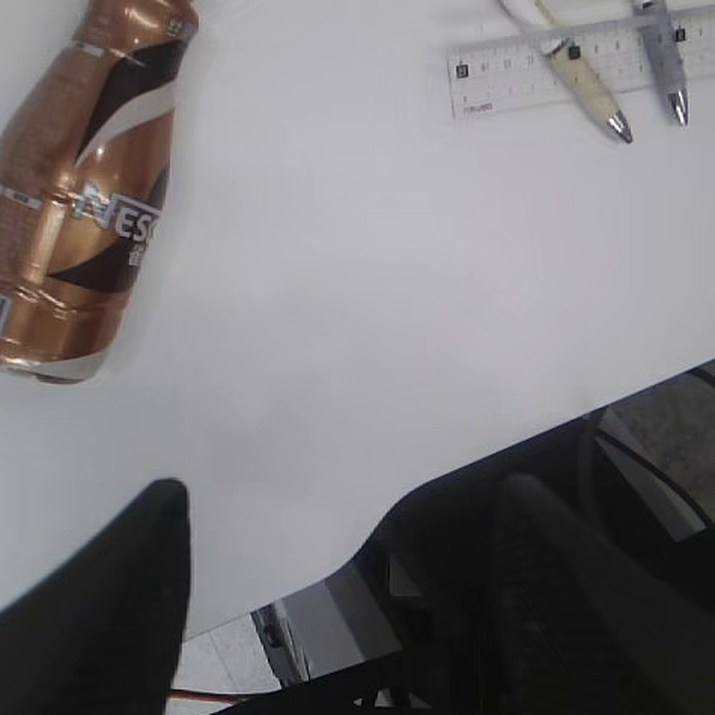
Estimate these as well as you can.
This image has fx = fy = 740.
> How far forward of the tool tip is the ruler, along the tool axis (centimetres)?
23.8
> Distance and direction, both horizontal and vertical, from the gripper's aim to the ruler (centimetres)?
right by 6.8, up by 6.3
